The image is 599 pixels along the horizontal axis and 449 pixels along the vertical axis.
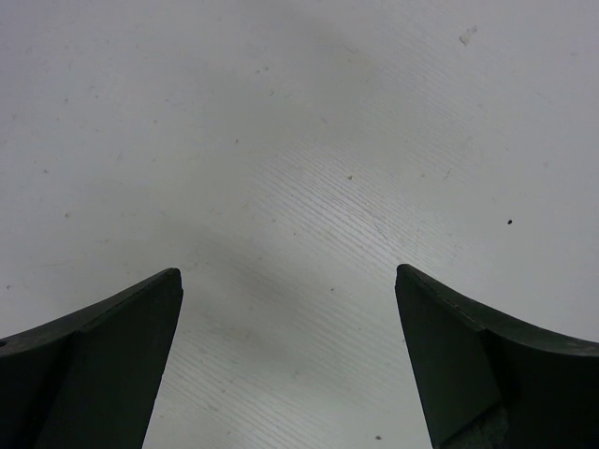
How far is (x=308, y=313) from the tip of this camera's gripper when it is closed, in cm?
12.9

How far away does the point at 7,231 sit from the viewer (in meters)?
0.257

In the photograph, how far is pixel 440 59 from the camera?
0.285 m

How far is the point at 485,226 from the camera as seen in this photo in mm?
282

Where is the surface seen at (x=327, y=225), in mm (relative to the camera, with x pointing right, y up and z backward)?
(19, 1, -273)

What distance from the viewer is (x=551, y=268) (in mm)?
285

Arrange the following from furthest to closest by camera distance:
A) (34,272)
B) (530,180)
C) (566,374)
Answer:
1. (530,180)
2. (34,272)
3. (566,374)

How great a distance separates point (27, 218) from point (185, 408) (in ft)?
0.574

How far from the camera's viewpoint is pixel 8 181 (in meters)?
0.258

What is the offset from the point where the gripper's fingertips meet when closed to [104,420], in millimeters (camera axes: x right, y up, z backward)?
(-44, -29, 59)

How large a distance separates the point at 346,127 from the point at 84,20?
207mm

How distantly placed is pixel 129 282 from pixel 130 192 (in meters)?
0.064

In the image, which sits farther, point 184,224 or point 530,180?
point 530,180

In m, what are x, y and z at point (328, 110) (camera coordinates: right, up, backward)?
(0.020, 0.087, -0.277)

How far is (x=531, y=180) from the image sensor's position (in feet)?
0.940

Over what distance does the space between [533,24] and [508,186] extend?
0.435ft

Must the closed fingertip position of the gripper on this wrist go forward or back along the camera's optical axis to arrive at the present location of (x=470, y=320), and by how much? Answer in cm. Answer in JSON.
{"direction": "back", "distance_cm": 6.1}

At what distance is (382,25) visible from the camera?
0.282 metres

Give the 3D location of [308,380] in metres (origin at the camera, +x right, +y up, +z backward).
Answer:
(0.005, -0.111, -0.268)

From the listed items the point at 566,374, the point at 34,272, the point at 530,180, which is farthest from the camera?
the point at 530,180

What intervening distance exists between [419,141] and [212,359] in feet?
0.729

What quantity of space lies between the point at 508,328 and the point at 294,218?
7.83 inches

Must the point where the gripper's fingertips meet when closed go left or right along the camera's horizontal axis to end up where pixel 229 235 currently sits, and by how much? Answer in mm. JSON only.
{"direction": "left", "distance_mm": 47}

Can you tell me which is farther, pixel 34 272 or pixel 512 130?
pixel 512 130

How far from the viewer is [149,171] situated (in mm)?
265

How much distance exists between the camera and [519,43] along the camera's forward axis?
0.953 ft

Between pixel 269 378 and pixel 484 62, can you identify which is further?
pixel 484 62
